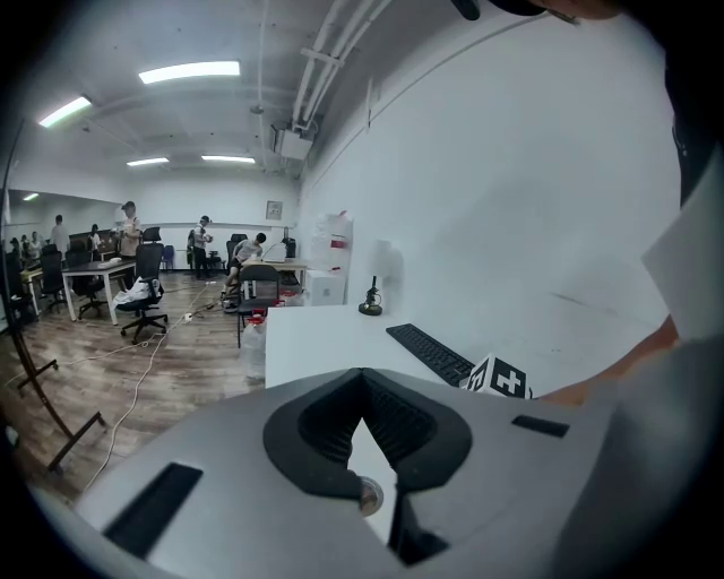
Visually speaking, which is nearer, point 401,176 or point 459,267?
point 459,267

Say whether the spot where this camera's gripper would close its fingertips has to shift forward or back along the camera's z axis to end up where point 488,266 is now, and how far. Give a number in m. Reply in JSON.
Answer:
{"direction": "forward", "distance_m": 0.354}

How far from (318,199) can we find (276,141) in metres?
1.628

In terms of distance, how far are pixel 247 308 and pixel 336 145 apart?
2.194m

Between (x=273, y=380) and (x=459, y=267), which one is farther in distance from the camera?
(x=459, y=267)

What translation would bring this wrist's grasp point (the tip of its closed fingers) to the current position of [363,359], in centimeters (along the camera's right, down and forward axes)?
(0.0, 17.3, 40.3)

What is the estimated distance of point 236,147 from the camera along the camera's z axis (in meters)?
2.804

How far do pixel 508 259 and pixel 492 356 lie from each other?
1.256 feet

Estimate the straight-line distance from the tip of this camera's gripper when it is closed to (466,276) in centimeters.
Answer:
55.8

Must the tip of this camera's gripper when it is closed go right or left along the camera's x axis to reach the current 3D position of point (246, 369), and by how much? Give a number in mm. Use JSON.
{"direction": "left", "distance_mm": 937}

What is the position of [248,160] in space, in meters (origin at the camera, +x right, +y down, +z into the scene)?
(-2.576, -2.921, 2.924)

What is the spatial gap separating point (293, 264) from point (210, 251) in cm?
385.7

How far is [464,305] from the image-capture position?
0.538 meters

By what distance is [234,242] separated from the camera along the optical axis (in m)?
3.093

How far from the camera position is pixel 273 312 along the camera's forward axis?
2.428ft

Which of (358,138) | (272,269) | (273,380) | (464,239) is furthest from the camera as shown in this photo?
(272,269)

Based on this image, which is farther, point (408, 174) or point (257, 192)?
point (257, 192)

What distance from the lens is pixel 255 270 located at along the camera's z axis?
178.0 cm

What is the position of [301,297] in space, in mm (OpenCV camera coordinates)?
(-710, 125, 1961)

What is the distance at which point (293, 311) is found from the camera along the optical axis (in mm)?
793

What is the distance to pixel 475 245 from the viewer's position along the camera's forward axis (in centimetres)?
49.9

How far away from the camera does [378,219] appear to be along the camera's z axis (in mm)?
1011

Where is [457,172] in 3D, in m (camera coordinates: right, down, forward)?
(0.367, -0.440, 0.526)

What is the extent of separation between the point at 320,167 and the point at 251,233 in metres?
3.323

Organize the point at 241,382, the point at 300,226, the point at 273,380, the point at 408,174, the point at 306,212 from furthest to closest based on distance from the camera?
the point at 300,226 > the point at 306,212 > the point at 241,382 > the point at 408,174 > the point at 273,380

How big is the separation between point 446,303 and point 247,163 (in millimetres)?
5689

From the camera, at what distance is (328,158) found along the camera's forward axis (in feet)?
6.672
